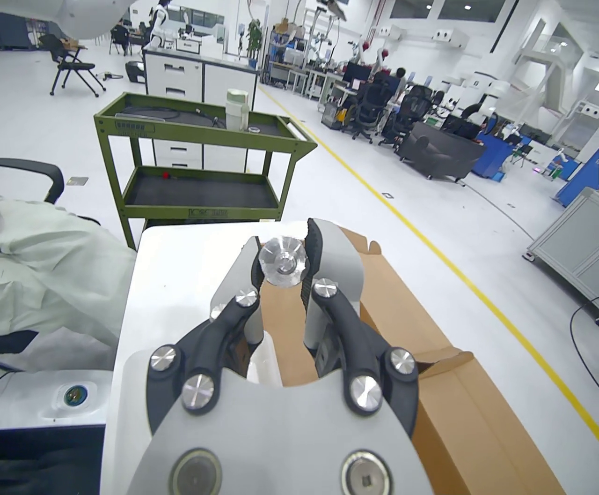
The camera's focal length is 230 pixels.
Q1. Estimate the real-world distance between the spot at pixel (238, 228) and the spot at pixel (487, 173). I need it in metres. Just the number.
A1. 5.76

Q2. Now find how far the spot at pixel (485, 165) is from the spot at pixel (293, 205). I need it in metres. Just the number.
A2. 4.65

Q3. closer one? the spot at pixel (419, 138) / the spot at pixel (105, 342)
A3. spot at pixel (105, 342)

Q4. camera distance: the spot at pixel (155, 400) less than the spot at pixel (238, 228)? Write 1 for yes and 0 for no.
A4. 1

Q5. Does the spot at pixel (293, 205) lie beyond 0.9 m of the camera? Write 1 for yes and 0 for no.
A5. 1

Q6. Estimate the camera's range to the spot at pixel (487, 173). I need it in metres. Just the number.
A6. 4.36

